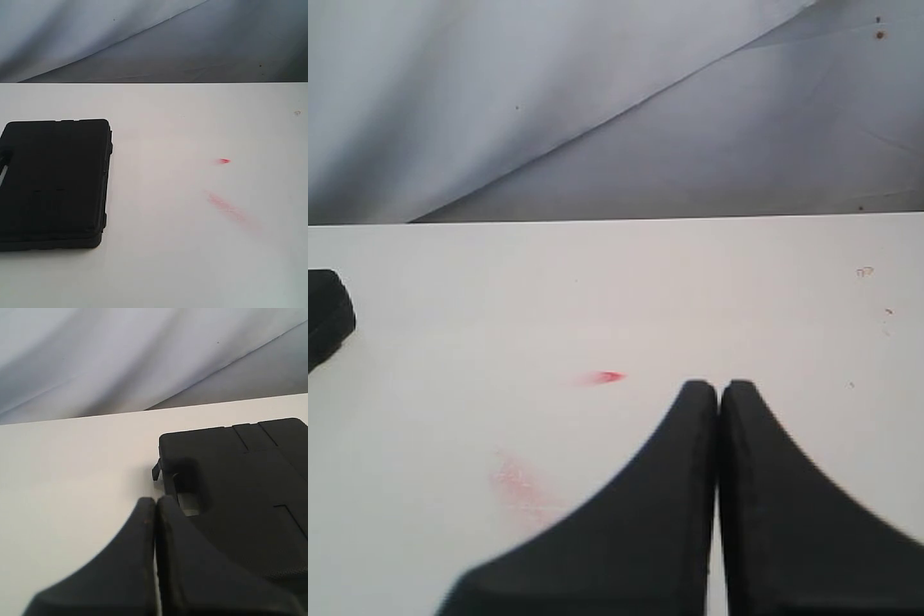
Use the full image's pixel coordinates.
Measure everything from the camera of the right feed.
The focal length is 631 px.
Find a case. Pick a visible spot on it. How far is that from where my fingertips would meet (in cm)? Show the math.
Where the fingertips would meet: at (718, 461), depth ≈ 12.0 cm
Case: at (320, 316), depth ≈ 47.9 cm
Ahead = object depth − fingertip depth = 47.9 − 12.0 = 35.9 cm
Right of the fingertips ≈ -29.3 cm
Down from the fingertips ≈ -0.9 cm
Total distance = √(ahead² + right² + down²) = √(35.9² + (-29.3)² + (-0.9)²) = 46.3 cm
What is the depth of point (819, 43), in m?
0.89
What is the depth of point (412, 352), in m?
0.51
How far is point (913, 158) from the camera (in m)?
0.95
